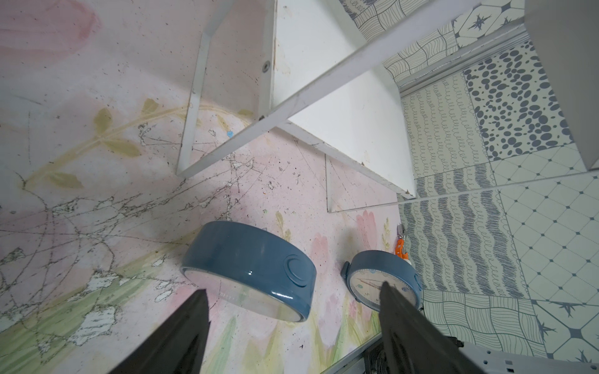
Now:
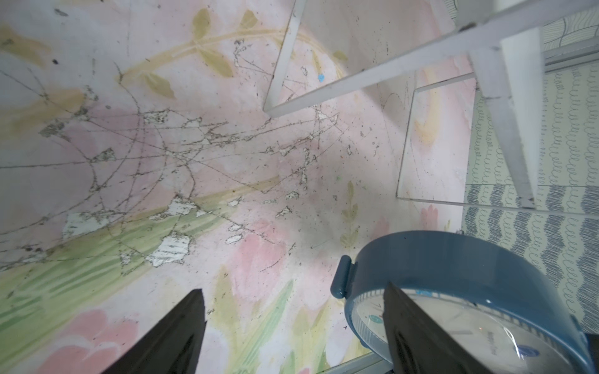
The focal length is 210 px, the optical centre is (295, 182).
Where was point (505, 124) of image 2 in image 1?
[338, 156]
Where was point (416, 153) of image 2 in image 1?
[339, 171]
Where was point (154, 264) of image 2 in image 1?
[78, 343]
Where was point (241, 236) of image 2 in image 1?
[171, 290]
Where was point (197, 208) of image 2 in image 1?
[120, 277]
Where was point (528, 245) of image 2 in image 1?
[452, 222]
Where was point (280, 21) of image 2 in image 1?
[181, 100]
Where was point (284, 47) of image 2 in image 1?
[188, 119]
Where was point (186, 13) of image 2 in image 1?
[86, 115]
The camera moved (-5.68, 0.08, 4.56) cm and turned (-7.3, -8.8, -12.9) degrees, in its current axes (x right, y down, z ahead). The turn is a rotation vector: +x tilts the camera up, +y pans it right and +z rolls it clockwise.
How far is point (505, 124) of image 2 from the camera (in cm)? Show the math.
Match in image 1: (338, 156)
Lens distortion: small
Without the rotation = (338, 156) rotated by (7.3, 8.8, 12.9) degrees = (382, 141)
Parallax in x = 382 - 505 = -123 px
Pixels from centre = 382 - 295 = 87 px
Depth = (focal length * move right - pixels from centre * move ahead) / parallax = (210 * (-5.68) - 87 * 4.56) / (-123) = (-1192.8 - 396.72) / (-123) = -1589.52 / (-123) = 12.9 cm
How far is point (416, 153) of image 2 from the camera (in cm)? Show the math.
Match in image 1: (339, 171)
Lens distortion: small
Without the rotation = (339, 171) rotated by (7.3, 8.8, 12.9) degrees = (379, 157)
Parallax in x = 379 - 416 = -37 px
Pixels from centre = 379 - 295 = 84 px
Depth = (focal length * move right - pixels from centre * move ahead) / parallax = (210 * (-5.68) - 84 * 4.56) / (-37) = (-1192.8 - 383.04) / (-37) = -1575.84 / (-37) = 42.6 cm
